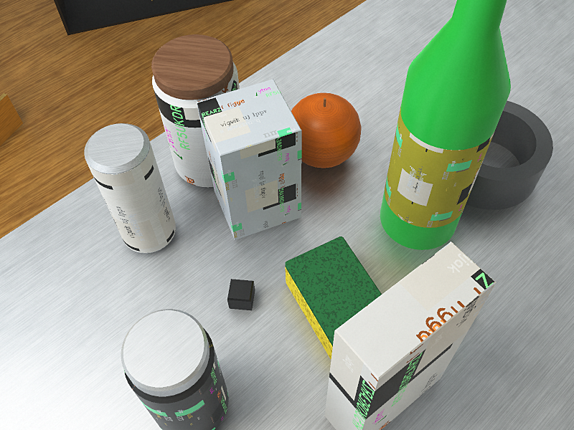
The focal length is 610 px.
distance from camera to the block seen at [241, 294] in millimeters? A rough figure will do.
541
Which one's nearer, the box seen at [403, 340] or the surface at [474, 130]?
box seen at [403, 340]
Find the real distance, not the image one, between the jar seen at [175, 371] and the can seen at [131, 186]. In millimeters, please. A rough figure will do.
172
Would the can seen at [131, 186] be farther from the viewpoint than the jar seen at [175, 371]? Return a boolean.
true
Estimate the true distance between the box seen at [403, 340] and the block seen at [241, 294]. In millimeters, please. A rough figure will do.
220
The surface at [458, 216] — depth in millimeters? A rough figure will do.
559
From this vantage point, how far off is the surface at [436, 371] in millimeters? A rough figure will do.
469
